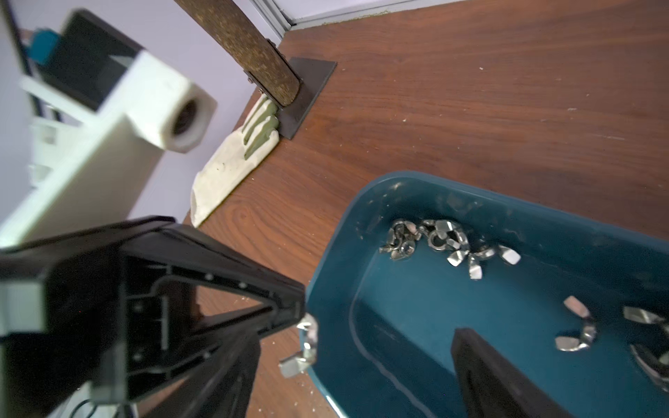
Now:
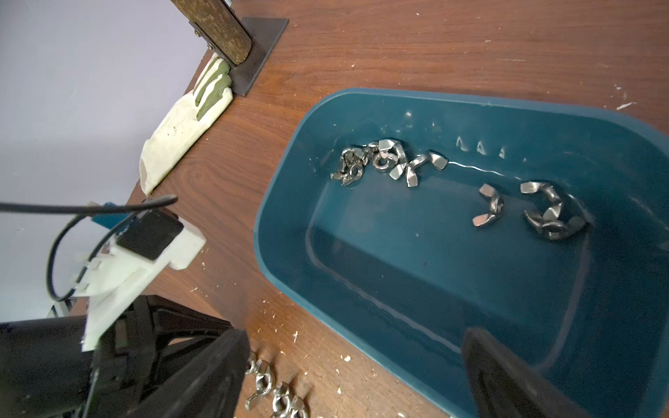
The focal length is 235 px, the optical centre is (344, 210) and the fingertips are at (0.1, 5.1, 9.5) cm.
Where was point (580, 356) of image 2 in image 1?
out of view
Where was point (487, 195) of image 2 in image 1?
[576, 312]
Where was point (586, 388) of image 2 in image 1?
out of view
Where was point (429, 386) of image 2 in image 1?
out of view
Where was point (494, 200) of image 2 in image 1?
[587, 326]
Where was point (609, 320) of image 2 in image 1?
out of view
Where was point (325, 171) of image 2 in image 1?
[373, 239]
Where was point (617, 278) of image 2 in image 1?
out of view
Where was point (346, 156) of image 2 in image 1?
[397, 229]
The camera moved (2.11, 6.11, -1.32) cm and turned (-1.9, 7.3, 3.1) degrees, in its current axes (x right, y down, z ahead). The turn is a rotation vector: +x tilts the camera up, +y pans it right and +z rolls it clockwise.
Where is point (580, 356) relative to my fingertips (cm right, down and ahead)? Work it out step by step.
Match in image 1: out of view, so can't triangulate
Depth by eye ~ 13.7 cm
Right of the camera ~ 13.8 cm
Down from the camera ~ 8.0 cm
Offset = (right, down, depth) - fingertips = (13.8, 8.0, 13.7) - (0.1, 5.1, 9.5) = (13.7, 2.9, 4.2) cm
Between the fingers? no
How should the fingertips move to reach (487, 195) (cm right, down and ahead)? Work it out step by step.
Match in image 1: (576, 312)
Lens distortion: small
Without the rotation = (576, 312) rotated by (1.9, -7.3, -3.1) degrees = (525, 282)
Parallax in y = 282 - 195 = 87 px
Pixels from centre = 282 - 210 = 72 px
Depth = (focal length * move down - pixels from centre * move ahead) / parallax = (235 * 6.11 - 72 * (-1.32)) / 87 = (1435.85 - (-95.04)) / 87 = 1530.89 / 87 = 17.6 cm
Right of the camera = (x - centre x) * depth / focal length = (487 - 344) * 17.6 / 235 = 10.7 cm
Down from the camera = (y - centre y) * depth / focal length = (195 - 210) * 17.6 / 235 = -1.1 cm
Offset = (right, down, depth) - fingertips = (10.7, -1.1, 17.6) - (0.1, 5.1, 9.5) = (10.6, -6.2, 8.1) cm
Between the fingers? no
